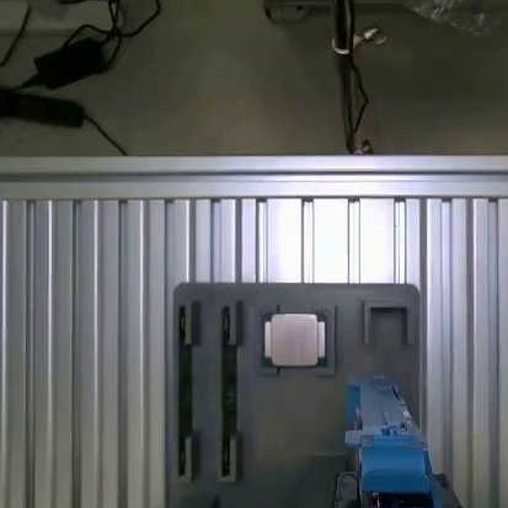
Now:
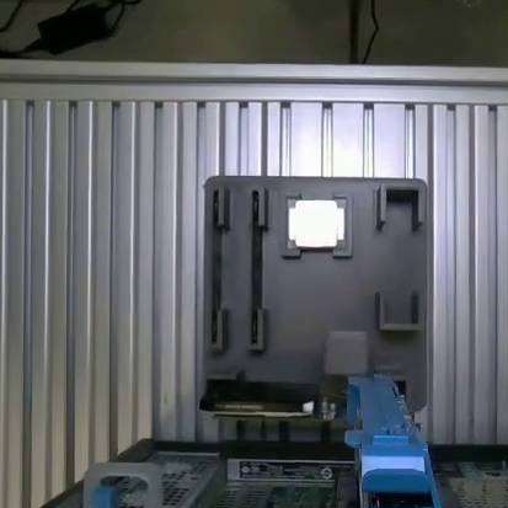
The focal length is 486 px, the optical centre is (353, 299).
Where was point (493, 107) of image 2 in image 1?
[494, 200]
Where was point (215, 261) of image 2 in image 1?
[184, 380]
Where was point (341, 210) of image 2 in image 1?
[322, 324]
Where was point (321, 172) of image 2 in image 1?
[302, 277]
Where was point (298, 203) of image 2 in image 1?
[274, 317]
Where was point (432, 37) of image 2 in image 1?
[438, 64]
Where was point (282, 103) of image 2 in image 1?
[257, 200]
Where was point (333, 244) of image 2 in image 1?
[314, 362]
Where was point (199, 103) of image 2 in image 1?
[167, 201]
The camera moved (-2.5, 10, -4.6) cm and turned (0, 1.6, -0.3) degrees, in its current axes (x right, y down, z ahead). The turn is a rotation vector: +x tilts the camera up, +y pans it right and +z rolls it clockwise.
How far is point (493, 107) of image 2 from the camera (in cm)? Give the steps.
In image 1: (494, 200)
Lens distortion: small
Corrected for the turn = (494, 200) rotated by (0, -1.6, 0.3) degrees = (480, 201)
Disparity in y = 201 - 107 = 94 px
Pixels from centre = 201 - 299 = -98 px
Depth = (focal length · move down - pixels from centre · move ahead) / disparity = (486 · 10 - (-98) · (-4.6)) / 94 = (4860 - 450.8) / 94 = 4409.2 / 94 = 46.9 cm
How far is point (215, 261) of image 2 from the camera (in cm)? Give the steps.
In image 1: (184, 380)
Lens distortion: small
Corrected for the turn = (184, 380) rotated by (0, -1.6, 0.3) degrees = (168, 380)
Disparity in y = 380 - 261 = 119 px
Pixels from centre = 380 - 299 = 81 px
Depth = (focal length · move down - pixels from centre · move ahead) / disparity = (486 · 10 - 81 · (-4.6)) / 119 = (4860 - (-372.6)) / 119 = 5232.6 / 119 = 44.0 cm
